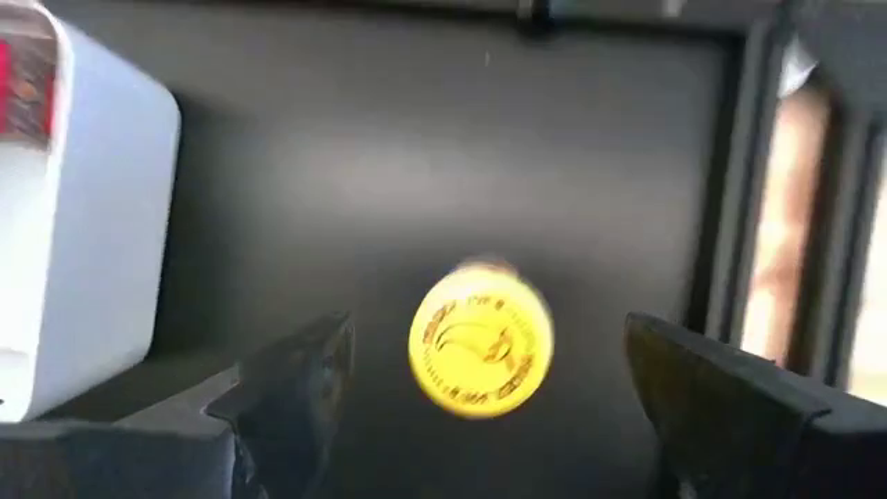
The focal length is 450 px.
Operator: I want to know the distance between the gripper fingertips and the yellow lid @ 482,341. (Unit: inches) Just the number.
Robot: 1.5
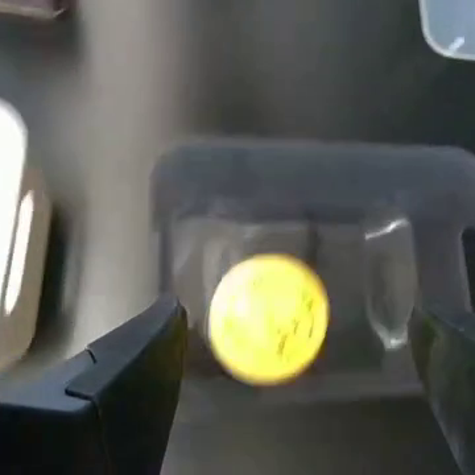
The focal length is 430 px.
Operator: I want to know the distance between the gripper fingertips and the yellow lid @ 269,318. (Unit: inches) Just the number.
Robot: 2.7
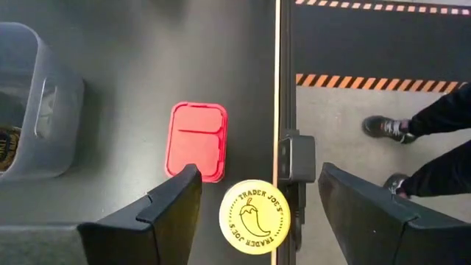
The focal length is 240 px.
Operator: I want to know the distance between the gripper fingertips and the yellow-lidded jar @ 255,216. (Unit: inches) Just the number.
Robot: 2.4
